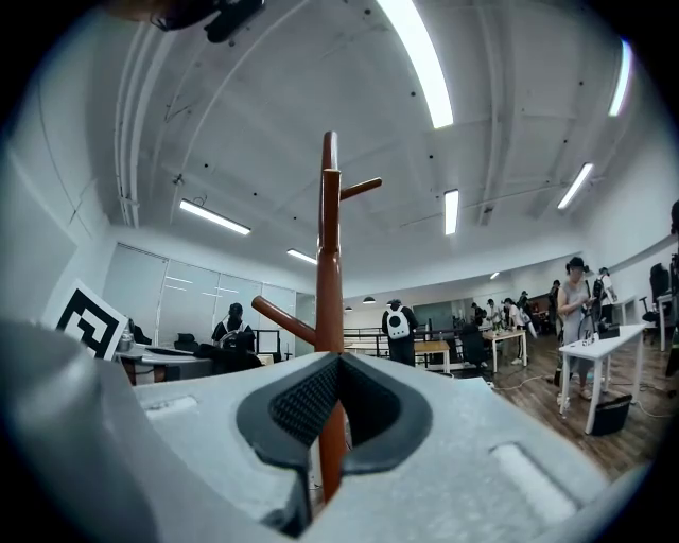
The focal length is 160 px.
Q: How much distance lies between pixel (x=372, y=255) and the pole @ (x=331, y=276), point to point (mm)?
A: Approx. 4488 millimeters
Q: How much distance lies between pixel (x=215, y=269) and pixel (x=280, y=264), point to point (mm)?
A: Approx. 1691 millimeters
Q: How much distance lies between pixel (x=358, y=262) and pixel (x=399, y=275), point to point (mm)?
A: Approx. 1291 millimeters
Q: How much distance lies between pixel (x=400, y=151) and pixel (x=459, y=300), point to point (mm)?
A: Approx. 4444 millimeters
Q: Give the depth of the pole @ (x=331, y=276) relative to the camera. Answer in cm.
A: Approx. 18.2 centimeters
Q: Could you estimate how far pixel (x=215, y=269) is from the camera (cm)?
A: Approx. 283.3 centimeters
